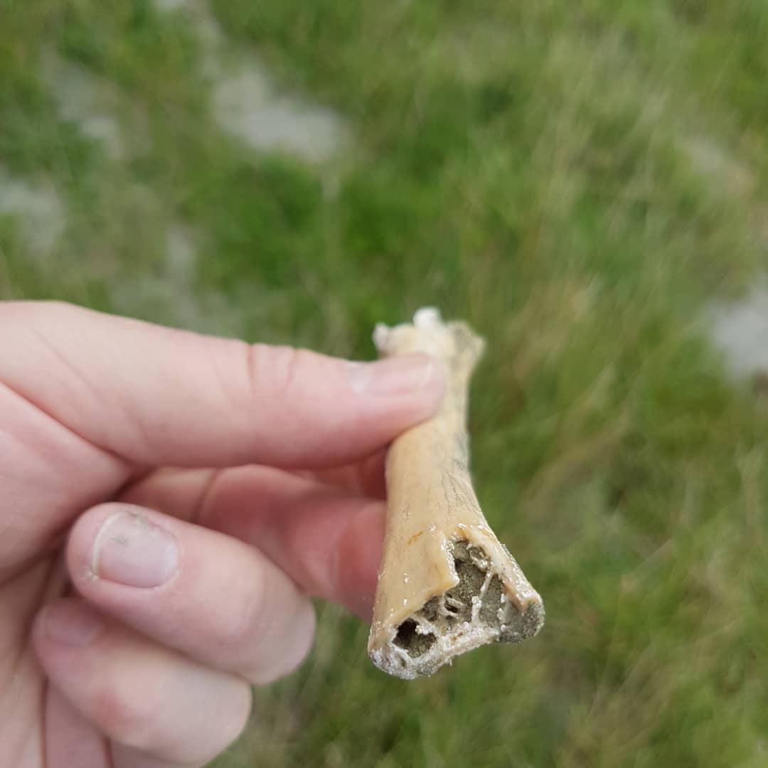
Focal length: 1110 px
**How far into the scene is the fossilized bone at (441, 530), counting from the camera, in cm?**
18.5 centimetres.

